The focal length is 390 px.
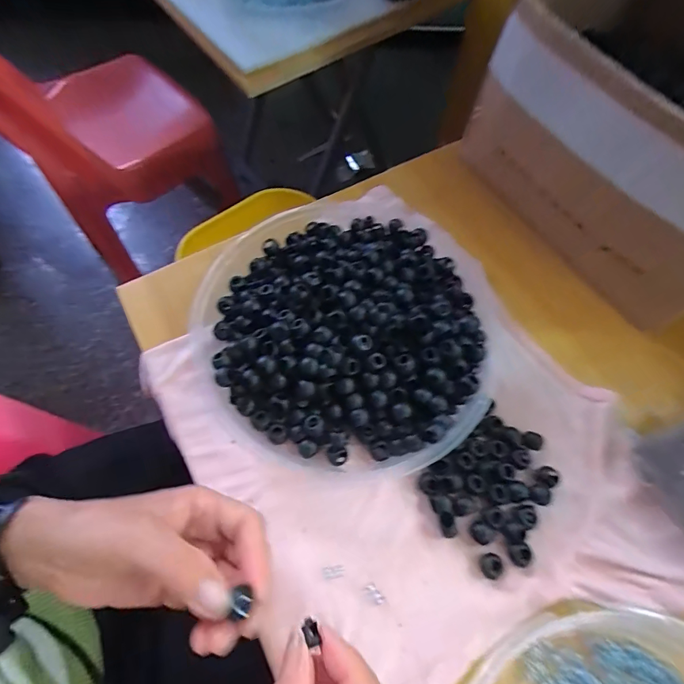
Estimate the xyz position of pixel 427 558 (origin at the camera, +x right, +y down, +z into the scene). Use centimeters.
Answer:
(5.8, 14.6, 26.4)

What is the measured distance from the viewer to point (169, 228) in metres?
1.098

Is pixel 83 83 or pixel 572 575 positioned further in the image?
pixel 83 83

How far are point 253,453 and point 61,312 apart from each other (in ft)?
2.844

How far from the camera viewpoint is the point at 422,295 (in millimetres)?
323

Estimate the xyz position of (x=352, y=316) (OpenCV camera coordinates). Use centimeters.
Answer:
(0.8, -1.9, 29.7)

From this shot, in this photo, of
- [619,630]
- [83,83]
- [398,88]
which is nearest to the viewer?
[619,630]

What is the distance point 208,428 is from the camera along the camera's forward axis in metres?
0.302

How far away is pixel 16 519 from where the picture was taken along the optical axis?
0.230m

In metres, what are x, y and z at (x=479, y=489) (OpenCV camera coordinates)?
(0.098, 0.104, 0.276)

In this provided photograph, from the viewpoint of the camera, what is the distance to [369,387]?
0.291 m

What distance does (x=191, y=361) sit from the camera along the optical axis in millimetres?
322

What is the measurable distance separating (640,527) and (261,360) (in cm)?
29.3

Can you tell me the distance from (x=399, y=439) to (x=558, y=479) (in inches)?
4.59

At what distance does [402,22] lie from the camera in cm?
57.9

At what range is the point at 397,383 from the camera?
29.1 cm

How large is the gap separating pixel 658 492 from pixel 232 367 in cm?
32.0

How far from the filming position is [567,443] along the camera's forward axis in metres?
0.298

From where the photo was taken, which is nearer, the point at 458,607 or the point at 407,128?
the point at 458,607

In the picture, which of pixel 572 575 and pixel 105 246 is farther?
pixel 105 246

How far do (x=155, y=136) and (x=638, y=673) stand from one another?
3.598 ft

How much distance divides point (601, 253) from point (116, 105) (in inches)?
36.98

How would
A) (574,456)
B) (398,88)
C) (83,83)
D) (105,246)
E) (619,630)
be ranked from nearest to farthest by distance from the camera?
(619,630) → (574,456) → (83,83) → (105,246) → (398,88)
